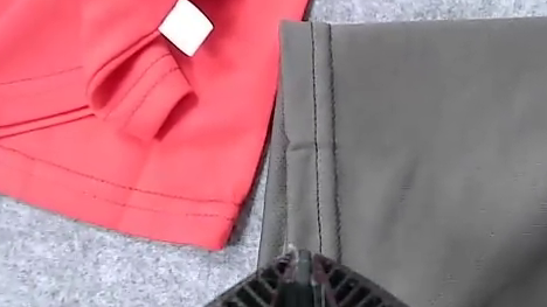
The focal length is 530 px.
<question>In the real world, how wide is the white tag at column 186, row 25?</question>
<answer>To fit around the white tag at column 186, row 25, the fingers should spread 1.6 centimeters.</answer>
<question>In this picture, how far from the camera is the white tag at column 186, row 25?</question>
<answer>The estimated depth of the white tag at column 186, row 25 from the camera is 19.7 centimeters.</answer>
